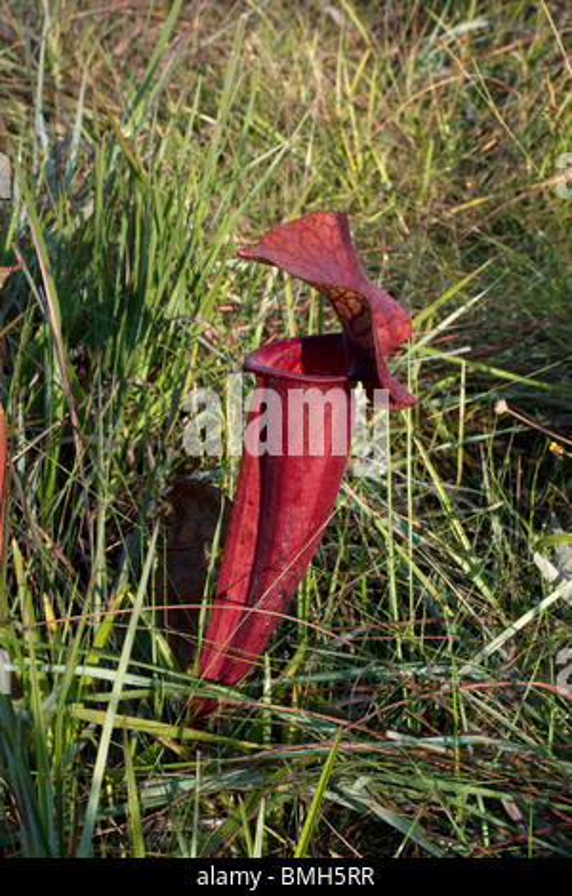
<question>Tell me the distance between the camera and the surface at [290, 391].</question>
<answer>The surface at [290, 391] is at a depth of 58.6 centimetres.</answer>
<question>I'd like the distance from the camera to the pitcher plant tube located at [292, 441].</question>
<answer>Measured from the camera, the pitcher plant tube located at [292, 441] is 59.0 centimetres away.</answer>
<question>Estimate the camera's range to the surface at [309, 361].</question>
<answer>The surface at [309, 361] lies at roughly 63.0 centimetres from the camera.</answer>
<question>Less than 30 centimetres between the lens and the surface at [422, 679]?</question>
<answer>no</answer>
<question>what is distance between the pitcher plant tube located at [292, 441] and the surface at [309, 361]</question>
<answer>As the crow flies, the pitcher plant tube located at [292, 441] to the surface at [309, 361] is 5.5 centimetres.</answer>
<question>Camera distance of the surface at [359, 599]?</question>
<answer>Looking through the camera, the surface at [359, 599] is about 76.9 centimetres away.</answer>
